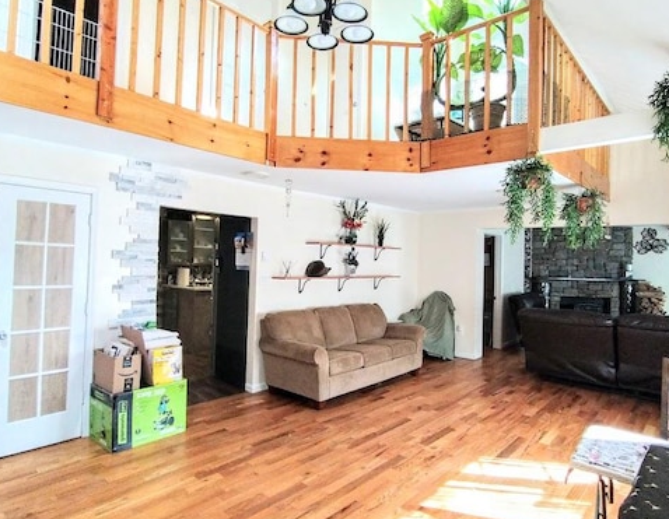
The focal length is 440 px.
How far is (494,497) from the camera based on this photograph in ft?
8.79

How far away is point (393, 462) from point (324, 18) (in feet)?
10.1

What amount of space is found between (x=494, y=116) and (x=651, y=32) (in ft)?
4.37

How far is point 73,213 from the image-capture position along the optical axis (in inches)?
132

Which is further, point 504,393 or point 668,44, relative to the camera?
point 504,393

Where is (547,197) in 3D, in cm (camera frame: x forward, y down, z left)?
(326, -47, -161)

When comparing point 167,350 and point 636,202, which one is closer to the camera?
point 167,350

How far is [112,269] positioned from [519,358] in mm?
5651

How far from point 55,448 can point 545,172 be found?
160 inches

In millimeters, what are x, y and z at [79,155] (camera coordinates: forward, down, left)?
(3339, -794, 1951)

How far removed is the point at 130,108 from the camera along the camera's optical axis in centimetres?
277

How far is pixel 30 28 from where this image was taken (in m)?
3.21

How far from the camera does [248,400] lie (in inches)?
172

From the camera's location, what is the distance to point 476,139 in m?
3.44

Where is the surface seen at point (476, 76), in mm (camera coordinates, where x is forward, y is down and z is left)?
(5415, -2308, -1787)

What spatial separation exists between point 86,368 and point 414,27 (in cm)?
679

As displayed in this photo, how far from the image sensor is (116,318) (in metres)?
3.62

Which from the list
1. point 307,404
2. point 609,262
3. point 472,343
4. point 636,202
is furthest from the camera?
point 609,262

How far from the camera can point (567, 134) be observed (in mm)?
3101

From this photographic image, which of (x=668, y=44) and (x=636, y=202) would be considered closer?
(x=668, y=44)

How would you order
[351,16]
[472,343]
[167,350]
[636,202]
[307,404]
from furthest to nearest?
[472,343] > [636,202] > [307,404] > [167,350] > [351,16]

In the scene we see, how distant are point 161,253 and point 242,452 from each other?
3908mm

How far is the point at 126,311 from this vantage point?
145 inches
